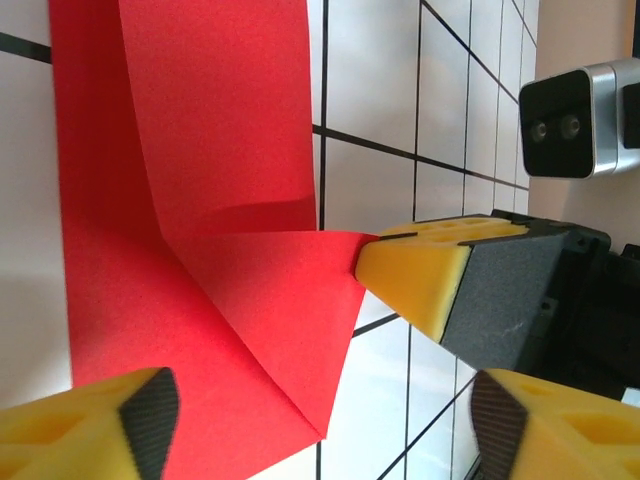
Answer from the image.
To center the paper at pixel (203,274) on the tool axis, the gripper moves 3.9 cm to the left and 0.5 cm up.
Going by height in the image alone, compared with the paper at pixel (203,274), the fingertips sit lower.
